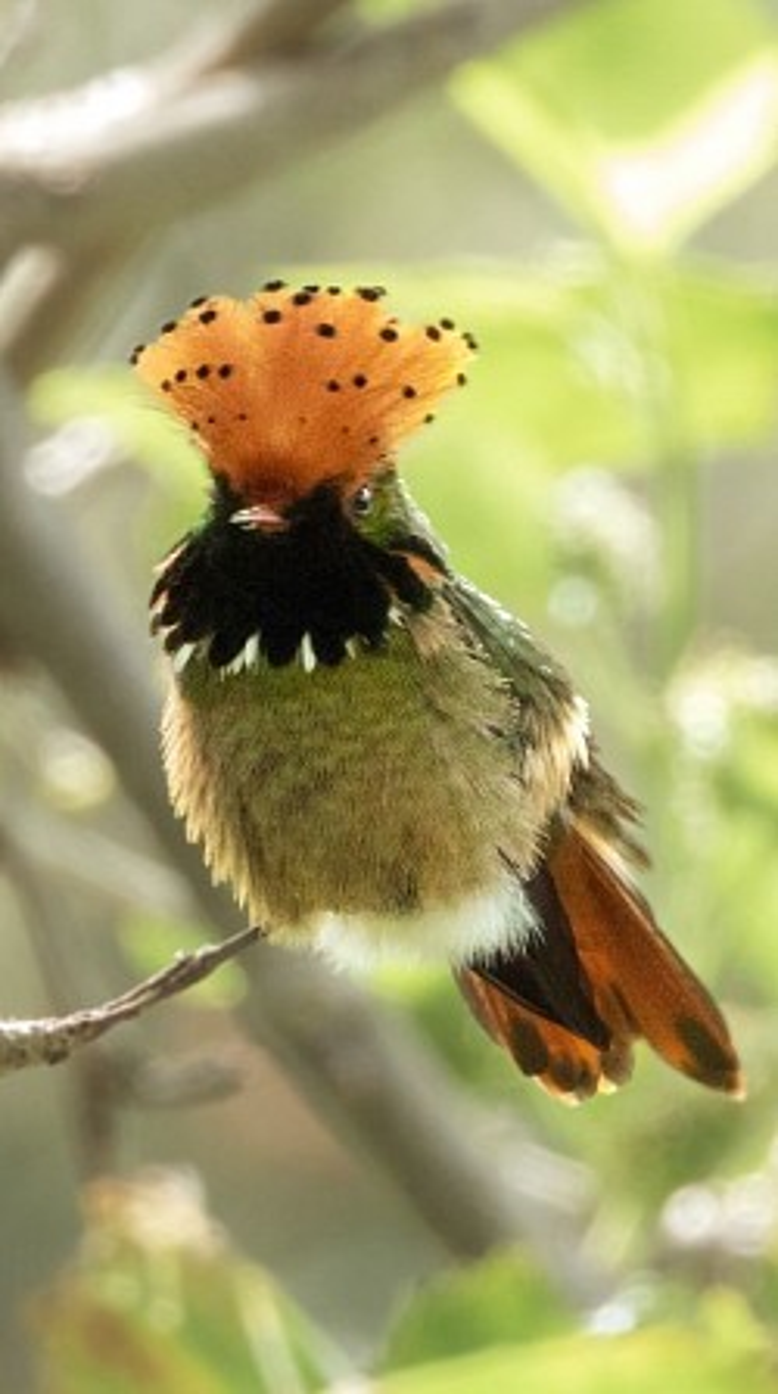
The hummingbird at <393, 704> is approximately 2.9cm in width.
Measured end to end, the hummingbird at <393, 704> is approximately 6.4cm.
